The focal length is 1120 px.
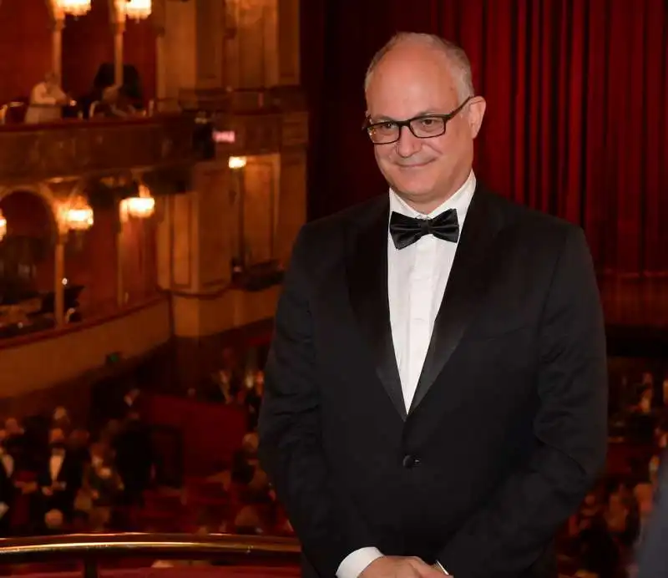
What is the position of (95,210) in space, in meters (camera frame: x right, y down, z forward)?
(-2.37, -0.78, 11.11)

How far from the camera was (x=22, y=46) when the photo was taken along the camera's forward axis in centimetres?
1134

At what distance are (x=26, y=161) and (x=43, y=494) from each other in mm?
3746

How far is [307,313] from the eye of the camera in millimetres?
1917

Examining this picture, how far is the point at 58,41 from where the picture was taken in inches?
426

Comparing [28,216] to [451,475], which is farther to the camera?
[28,216]

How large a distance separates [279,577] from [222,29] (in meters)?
9.07

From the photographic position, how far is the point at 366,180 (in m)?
13.2

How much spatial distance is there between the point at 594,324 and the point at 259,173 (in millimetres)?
11146

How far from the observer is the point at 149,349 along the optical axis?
11359 millimetres

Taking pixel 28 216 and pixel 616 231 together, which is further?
pixel 616 231

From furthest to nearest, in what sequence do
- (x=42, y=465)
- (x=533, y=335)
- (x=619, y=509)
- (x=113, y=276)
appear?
(x=113, y=276) → (x=42, y=465) → (x=619, y=509) → (x=533, y=335)

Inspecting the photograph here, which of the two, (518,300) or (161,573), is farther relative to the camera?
(161,573)

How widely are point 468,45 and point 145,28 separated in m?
3.89

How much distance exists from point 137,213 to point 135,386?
1702 mm

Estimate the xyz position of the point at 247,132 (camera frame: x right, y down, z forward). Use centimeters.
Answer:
(-93, -169, 1203)

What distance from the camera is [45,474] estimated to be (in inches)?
281

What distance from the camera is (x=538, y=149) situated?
44.9ft

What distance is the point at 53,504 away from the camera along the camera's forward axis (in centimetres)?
668

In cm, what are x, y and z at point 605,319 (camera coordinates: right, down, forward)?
(268, 30, 1099)

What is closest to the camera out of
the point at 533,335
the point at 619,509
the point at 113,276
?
the point at 533,335

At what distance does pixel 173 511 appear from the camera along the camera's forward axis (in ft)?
22.9

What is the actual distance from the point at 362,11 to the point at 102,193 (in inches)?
163
